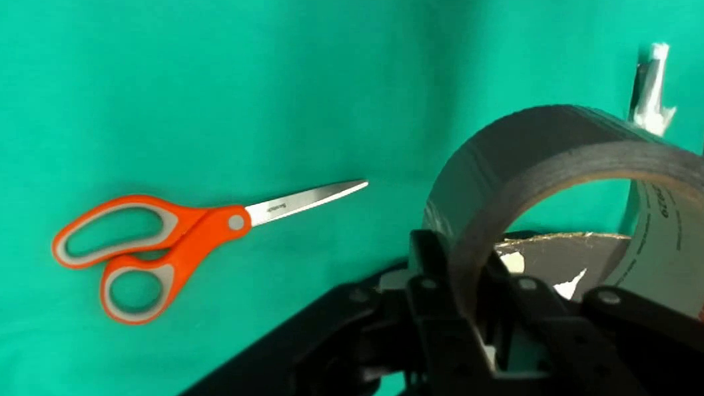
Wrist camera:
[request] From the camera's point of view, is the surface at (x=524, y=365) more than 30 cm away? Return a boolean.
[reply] false
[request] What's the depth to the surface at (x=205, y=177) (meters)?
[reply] 0.327 m.
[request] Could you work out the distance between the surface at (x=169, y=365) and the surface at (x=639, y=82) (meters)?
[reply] Approximately 0.453 m.
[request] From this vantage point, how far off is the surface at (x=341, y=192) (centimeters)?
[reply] Somewhere near 35.4 cm.
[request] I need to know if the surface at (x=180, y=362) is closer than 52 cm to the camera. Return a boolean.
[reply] true
